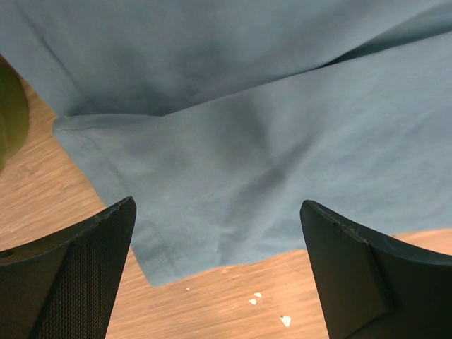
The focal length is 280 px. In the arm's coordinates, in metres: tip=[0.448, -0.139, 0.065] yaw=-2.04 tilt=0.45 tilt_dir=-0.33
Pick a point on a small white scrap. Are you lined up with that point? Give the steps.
Small white scrap: pixel (286, 319)
Where the gripper would land: (225, 171)
Error right in the picture ≈ 0.058 m
Error up in the picture ≈ -0.156 m
Picture right, in the arm's axes = (cos(yaw), sin(yaw)) = (cos(-2.04), sin(-2.04)) = (-0.452, -0.892)
Picture up, in the arm's axes = (-sin(yaw), cos(yaw)) = (0.892, -0.452)
Move = error right × picture right + error up × picture up = 0.058 × (-0.452, -0.892) + (-0.156) × (0.892, -0.452) = (-0.165, 0.019) m
Target = tip + move = (0.448, -0.139) + (-0.165, 0.019) = (0.283, -0.120) m
Length of the move = √((-0.165)² + 0.019²) = 0.166 m
Lined up (within 0.02 m)? 0.166 ≥ 0.02, so no
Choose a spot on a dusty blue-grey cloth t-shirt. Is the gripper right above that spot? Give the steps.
Dusty blue-grey cloth t-shirt: pixel (223, 112)
Where the gripper would land: (225, 171)
Error right in the picture ≈ 0.000 m
Error up in the picture ≈ 0.040 m
Picture right, in the arm's axes = (cos(yaw), sin(yaw)) = (cos(-2.04), sin(-2.04)) = (-0.452, -0.892)
Picture up, in the arm's axes = (-sin(yaw), cos(yaw)) = (0.892, -0.452)
Move = error right × picture right + error up × picture up = 0.000 × (-0.452, -0.892) + 0.040 × (0.892, -0.452) = (0.036, -0.018) m
Target = tip + move = (0.448, -0.139) + (0.036, -0.018) = (0.484, -0.157) m
Length of the move = √(0.036² + (-0.018)²) = 0.040 m
Lined up (within 0.02 m)? 0.040 ≥ 0.02, so no
